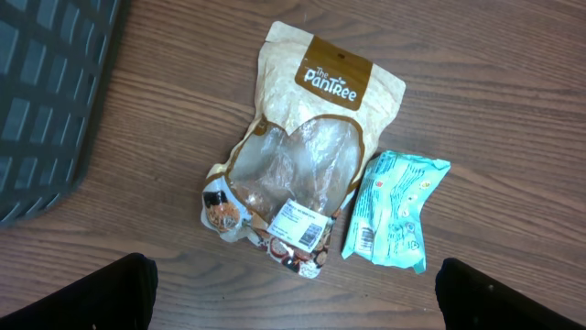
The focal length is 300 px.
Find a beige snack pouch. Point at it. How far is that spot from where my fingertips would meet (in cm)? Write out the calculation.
Where the fingertips would meet: at (291, 271), depth ~ 9.5 cm
Beige snack pouch: at (279, 191), depth ~ 27.3 cm
Forward = object depth - fingertip depth = 27.3 - 9.5 = 17.8 cm
Right of the fingertips ~ -1.2 cm
Down from the fingertips ~ -1.0 cm
Distance = sqrt(forward**2 + right**2 + down**2) = sqrt(17.8**2 + (-1.2)**2 + (-1.0)**2) = 17.9 cm
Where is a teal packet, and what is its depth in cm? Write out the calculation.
Pixel: (404, 177)
Edges: (382, 264), (409, 155)
Span in the image = sqrt((409 - 382)**2 + (264 - 155)**2) = 112 px
Actual span ~ 11.0 cm
Depth = focal length * actual span / span in the image = 300 * 11.0 / 112 = 29.5 cm
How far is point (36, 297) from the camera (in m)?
0.29
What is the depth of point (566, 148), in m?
0.34
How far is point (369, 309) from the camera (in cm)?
31.6
